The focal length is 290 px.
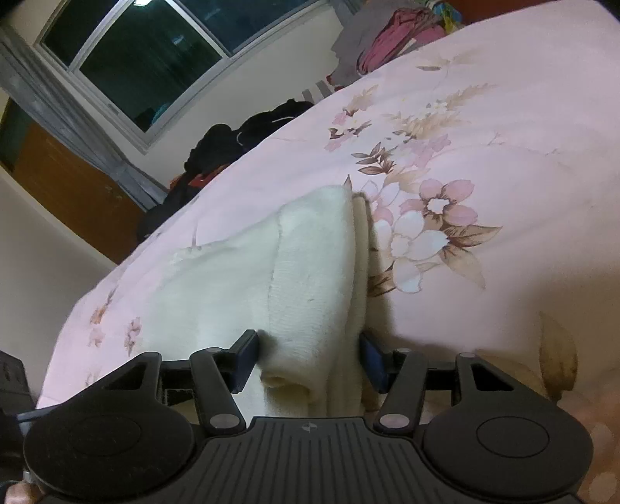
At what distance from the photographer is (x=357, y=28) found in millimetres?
997

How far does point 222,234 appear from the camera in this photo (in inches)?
12.67

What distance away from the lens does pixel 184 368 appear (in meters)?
0.09

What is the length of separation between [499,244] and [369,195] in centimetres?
10.8

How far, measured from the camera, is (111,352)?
36.2 centimetres

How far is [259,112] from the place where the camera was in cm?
164.6

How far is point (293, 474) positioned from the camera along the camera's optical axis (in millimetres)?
42

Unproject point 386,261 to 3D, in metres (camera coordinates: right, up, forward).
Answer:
(0.048, 0.004, 0.173)

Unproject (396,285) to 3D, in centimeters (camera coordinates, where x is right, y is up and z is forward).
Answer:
(5.0, -1.0, 15.9)

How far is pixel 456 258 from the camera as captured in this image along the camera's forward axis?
14.4 centimetres

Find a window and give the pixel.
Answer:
(147, 50)

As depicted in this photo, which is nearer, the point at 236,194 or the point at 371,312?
the point at 371,312

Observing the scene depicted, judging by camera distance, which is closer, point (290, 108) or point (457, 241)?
point (457, 241)

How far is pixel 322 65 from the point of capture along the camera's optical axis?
145.1 centimetres

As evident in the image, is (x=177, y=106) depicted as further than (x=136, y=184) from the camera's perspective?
No

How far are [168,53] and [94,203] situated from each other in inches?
54.51

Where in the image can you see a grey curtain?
[65,116]

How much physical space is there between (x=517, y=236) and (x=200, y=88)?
1.98 m

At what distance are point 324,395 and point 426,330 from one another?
60mm
